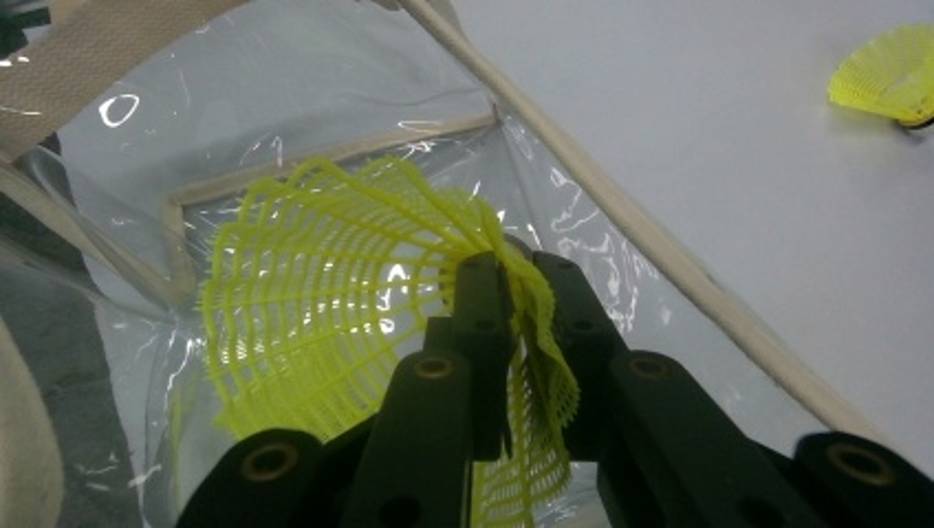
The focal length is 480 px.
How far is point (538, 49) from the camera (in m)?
0.332
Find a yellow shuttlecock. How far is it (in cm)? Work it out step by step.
Location: (884, 80)
Edges: (881, 36), (881, 115)
Span in the image = 115 - 36 = 79 px
Physical span: about 5.8 cm
Depth = focal length * physical span / span in the image = 480 * 5.8 / 79 = 35.2 cm
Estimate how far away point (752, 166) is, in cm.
33.9
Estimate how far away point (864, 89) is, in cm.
35.0
